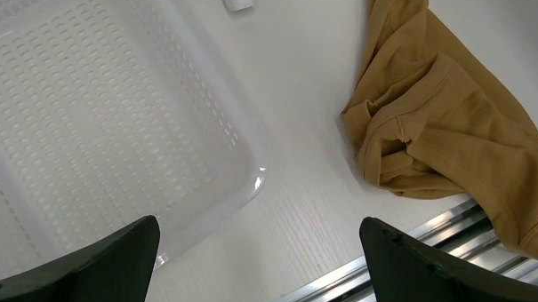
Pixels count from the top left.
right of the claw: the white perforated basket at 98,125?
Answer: Nope
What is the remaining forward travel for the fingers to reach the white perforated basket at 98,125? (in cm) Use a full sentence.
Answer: Along the tool axis, the white perforated basket at 98,125 sits beyond the tool tip by 20.2 centimetres.
